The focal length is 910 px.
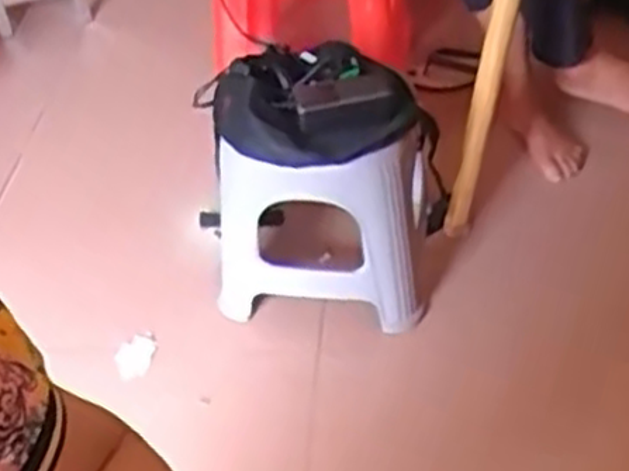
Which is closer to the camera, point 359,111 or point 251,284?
point 359,111

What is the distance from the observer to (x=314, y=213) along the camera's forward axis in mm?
1474

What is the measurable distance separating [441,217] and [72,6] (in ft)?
3.205

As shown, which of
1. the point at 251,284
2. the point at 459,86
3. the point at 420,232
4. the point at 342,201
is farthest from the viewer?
the point at 459,86

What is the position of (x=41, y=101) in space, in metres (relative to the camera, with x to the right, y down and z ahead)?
(-0.622, -0.305, 2.104)

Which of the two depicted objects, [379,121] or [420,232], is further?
[420,232]

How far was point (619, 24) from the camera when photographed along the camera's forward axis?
2.062 m

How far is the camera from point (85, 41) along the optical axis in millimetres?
2047

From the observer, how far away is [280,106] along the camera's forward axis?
1222 millimetres

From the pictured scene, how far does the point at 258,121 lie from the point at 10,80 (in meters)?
1.103

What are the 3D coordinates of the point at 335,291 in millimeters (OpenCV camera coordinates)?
(31, 81, 1320)

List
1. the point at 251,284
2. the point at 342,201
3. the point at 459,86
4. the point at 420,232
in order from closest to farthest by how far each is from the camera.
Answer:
the point at 342,201 < the point at 251,284 < the point at 420,232 < the point at 459,86

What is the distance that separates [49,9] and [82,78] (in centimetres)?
16.8

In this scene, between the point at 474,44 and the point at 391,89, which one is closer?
the point at 391,89

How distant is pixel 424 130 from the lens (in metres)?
1.299

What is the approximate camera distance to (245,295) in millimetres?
1384

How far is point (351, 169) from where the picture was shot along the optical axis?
3.894 feet

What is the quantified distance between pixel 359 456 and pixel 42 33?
117.0cm

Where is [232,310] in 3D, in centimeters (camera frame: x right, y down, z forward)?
(-12.6, 11.5, 141.4)

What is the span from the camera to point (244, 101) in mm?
1200

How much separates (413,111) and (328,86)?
0.122 m

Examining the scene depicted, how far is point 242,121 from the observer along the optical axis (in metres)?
1.215

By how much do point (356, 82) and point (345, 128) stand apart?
7.2 cm
